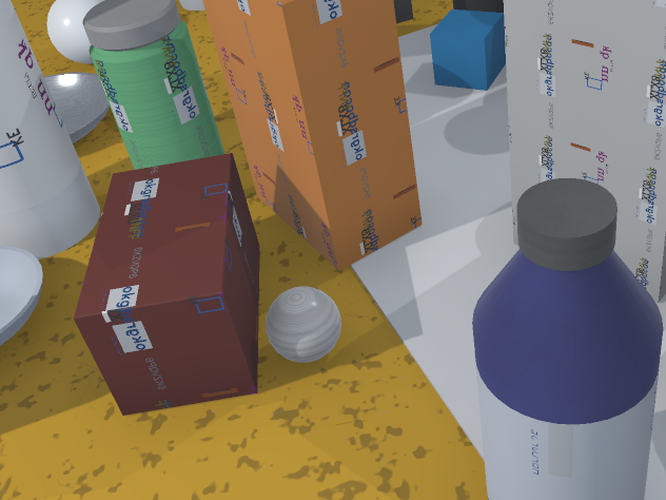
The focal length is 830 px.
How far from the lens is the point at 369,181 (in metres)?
0.47

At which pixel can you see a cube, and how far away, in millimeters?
(468,49), 609 millimeters

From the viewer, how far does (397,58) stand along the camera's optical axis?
0.44 metres

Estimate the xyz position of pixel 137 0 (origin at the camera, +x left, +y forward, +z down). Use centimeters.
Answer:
(11.9, 50.3, -15.2)

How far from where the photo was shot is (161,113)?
50.9 centimetres

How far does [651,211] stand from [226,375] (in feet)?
0.74

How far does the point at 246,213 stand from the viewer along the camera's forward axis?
1.619ft

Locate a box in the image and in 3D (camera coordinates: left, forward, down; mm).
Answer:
[174, 287], at (75, 396, 18)

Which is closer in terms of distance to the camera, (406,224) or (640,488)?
(640,488)

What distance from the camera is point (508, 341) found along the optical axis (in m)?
0.27

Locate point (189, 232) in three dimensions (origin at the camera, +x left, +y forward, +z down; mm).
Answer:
(74, 427, -9)

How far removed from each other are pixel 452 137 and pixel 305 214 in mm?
145

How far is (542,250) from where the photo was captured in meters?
0.25

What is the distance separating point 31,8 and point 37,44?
108 millimetres

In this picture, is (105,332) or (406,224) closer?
(105,332)

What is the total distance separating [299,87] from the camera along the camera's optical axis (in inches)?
16.29

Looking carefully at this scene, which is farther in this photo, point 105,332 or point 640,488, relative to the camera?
point 105,332

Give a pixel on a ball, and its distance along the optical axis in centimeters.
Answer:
(302, 324), 41.8 centimeters

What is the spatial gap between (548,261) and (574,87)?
0.17 m

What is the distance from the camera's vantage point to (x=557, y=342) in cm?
25.6
